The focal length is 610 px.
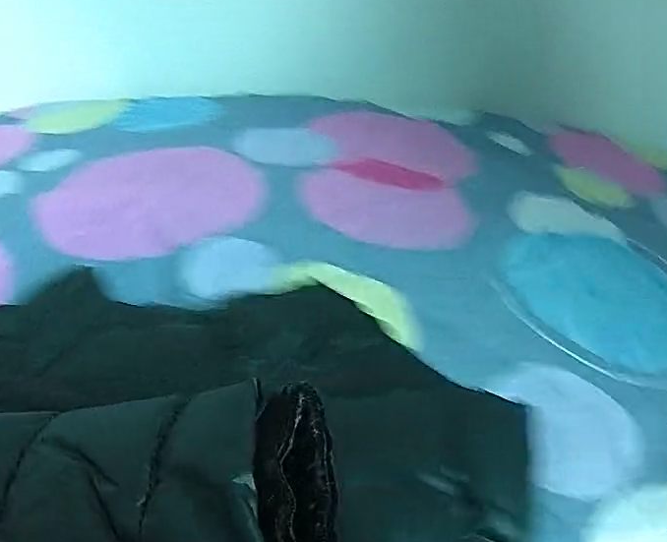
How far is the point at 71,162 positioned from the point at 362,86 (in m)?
0.30

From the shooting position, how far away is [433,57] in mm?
594

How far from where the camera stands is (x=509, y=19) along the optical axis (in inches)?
22.62

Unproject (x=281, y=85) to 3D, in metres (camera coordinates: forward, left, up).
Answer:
(0.599, 0.049, 0.192)

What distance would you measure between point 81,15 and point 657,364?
57.9 cm

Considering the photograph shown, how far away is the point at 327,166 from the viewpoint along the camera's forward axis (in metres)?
0.44

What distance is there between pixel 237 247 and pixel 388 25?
352mm

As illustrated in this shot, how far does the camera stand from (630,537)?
195mm

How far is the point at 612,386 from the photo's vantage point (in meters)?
0.27

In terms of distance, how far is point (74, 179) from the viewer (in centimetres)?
41.1

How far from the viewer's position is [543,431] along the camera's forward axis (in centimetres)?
24.0

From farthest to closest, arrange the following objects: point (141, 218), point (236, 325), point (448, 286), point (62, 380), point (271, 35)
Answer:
point (271, 35), point (141, 218), point (448, 286), point (236, 325), point (62, 380)

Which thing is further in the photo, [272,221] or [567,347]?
[272,221]

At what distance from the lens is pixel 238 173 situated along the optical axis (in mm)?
422

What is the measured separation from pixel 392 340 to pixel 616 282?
0.19 metres

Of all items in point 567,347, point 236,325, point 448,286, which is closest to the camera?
point 236,325

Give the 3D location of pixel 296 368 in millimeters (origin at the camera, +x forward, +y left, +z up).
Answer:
(229, 14, -37)

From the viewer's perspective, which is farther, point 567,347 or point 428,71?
point 428,71

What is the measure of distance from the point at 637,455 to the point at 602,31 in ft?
1.69

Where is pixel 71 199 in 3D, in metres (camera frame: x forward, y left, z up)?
(0.384, 0.174, 0.056)

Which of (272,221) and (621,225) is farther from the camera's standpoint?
(621,225)

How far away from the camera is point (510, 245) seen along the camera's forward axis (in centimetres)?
37.2

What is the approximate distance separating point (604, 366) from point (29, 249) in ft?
1.07
